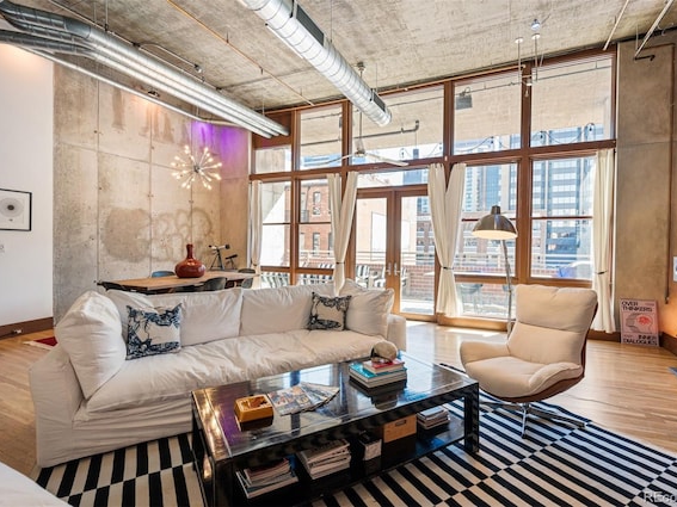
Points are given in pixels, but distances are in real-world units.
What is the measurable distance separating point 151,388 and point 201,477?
700 mm

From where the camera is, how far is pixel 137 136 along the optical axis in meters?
6.45

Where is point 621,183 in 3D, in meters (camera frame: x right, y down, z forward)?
(3.87, -0.96, 5.03)

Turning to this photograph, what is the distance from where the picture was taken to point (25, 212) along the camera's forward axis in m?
5.01

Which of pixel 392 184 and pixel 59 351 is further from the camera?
pixel 392 184

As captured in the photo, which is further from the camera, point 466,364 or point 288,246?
point 288,246

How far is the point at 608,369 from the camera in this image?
3.96 meters

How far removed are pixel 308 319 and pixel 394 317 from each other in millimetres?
860

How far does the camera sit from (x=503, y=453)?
7.72 feet

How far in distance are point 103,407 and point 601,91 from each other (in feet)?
22.6

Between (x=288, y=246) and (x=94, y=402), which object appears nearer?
(x=94, y=402)

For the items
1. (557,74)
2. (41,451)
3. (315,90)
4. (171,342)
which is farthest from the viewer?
(315,90)

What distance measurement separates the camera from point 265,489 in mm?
1748

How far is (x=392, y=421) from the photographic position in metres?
2.02

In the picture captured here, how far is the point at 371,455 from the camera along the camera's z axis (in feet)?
6.58

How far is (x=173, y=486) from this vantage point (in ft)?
6.64

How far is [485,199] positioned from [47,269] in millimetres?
6670

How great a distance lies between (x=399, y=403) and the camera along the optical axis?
80.0 inches

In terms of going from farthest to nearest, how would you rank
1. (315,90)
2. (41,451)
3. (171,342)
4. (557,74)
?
(315,90) → (557,74) → (171,342) → (41,451)

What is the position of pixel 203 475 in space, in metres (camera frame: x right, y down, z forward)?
(-0.70, 1.16, 1.92)

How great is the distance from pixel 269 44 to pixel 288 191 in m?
2.99

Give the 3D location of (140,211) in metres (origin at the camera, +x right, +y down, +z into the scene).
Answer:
(-3.52, -0.74, 6.53)

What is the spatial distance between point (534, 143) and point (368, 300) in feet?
12.7
